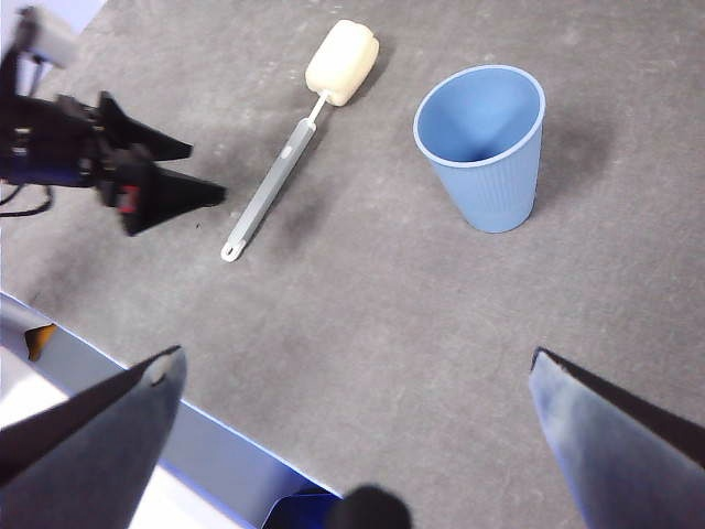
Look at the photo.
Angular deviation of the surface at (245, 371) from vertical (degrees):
90
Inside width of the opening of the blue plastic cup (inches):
3.1
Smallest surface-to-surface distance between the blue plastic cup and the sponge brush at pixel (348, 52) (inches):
6.1
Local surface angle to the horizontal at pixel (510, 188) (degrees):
84
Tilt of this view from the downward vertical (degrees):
34
